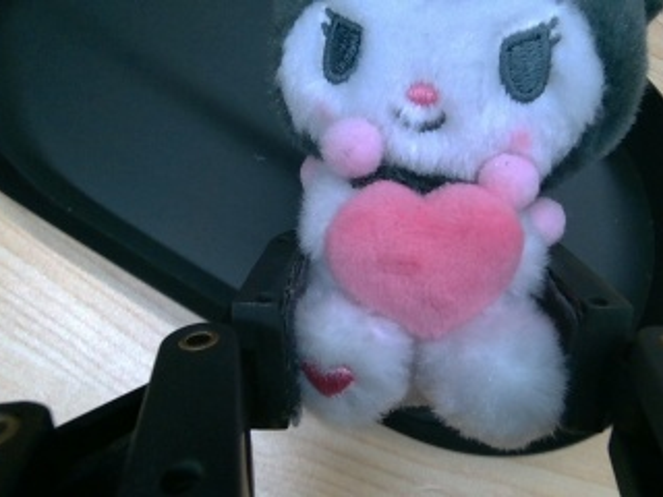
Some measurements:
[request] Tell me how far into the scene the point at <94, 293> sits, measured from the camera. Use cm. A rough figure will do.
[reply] 18
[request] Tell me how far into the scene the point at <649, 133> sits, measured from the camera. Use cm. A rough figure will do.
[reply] 17
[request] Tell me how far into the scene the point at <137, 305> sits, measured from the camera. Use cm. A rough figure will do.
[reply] 18
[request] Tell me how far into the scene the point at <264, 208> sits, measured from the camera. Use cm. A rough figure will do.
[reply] 18
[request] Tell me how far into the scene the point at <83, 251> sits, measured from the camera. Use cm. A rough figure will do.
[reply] 18
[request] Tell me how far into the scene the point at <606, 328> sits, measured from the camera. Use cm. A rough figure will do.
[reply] 7
